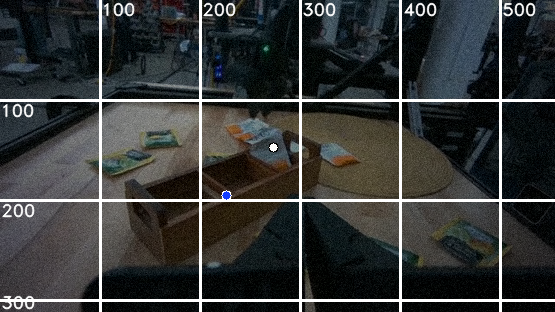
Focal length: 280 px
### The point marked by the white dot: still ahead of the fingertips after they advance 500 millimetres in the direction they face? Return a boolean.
False

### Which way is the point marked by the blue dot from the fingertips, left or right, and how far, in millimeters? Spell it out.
Left: sixty-six millimetres.

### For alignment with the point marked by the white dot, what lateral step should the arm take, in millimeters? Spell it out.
Left: twenty millimetres.

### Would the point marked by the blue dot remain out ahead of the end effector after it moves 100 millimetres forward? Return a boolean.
True

